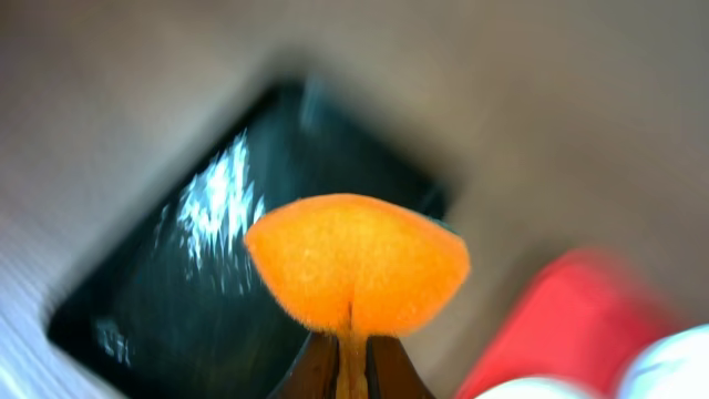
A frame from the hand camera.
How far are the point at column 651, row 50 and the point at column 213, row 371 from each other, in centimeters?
It comes to 56.6 cm.
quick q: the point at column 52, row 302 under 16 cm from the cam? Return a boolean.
False
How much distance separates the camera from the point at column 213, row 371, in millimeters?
The depth is 268 mm.
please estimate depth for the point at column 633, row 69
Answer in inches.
16.0 in, roughly.
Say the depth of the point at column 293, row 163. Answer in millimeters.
The camera is 313 mm from the point at column 293, row 163.
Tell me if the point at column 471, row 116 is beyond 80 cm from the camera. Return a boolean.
False
